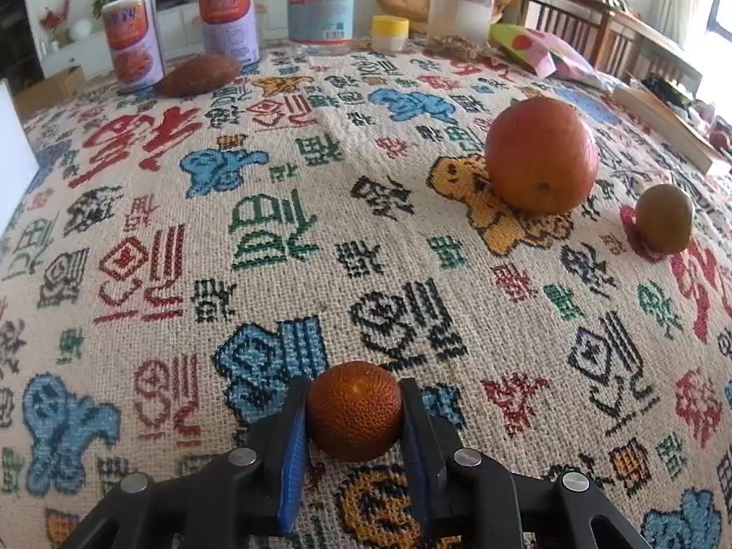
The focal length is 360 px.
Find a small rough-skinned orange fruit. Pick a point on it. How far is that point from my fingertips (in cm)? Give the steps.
Where the fingertips would meet: at (350, 390), depth ≈ 13.1 cm
Small rough-skinned orange fruit: at (354, 401), depth ≈ 9.6 cm
Forward = object depth - fingertip depth = 9.6 - 13.1 = -3.5 cm
Right of the fingertips ≈ 0.1 cm
Down from the fingertips ≈ -0.6 cm
Distance = √(forward² + right² + down²) = √((-3.5)² + 0.1² + (-0.6)²) = 3.6 cm
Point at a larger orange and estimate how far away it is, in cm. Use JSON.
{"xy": [543, 162], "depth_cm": 15.2}
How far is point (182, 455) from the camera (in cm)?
10.9
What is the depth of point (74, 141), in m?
0.25
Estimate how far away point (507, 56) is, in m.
0.41
